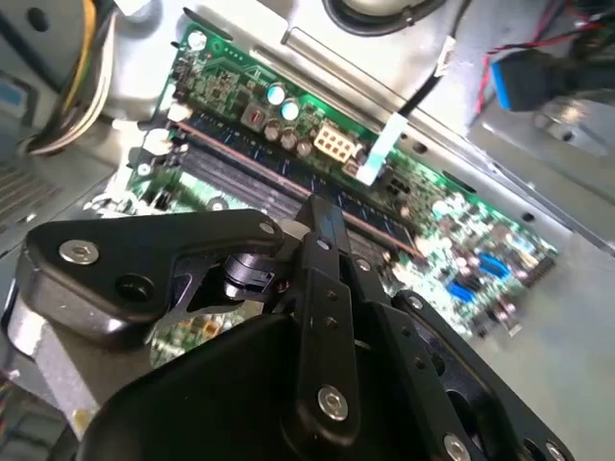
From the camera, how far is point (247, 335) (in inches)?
3.08

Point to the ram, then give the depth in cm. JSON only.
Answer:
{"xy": [252, 161], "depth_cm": 17.4}

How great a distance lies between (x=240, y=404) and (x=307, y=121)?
154mm

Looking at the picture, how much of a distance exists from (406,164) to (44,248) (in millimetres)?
175

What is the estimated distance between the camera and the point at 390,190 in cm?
20.1

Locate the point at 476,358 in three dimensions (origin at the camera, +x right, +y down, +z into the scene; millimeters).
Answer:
(45, 34, 101)

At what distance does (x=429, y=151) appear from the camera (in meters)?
0.21

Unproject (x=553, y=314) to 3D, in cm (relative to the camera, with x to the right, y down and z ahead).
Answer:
(14.5, 5.0, 22.1)

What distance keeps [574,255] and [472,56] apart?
13.4 cm

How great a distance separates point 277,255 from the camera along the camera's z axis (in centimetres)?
11.2

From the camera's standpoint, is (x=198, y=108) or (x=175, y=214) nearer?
(x=175, y=214)

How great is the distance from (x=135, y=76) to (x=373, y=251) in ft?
0.52

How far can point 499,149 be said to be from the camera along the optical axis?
0.18m

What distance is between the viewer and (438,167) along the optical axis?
0.706 ft

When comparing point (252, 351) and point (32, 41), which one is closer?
point (252, 351)

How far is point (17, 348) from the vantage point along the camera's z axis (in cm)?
7.1

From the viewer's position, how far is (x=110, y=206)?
0.19 meters

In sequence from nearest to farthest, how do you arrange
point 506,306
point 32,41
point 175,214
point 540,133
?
point 175,214 < point 540,133 < point 32,41 < point 506,306
